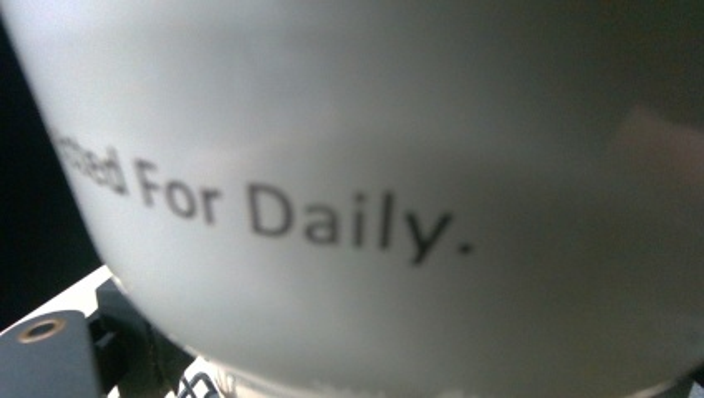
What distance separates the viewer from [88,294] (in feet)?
1.405
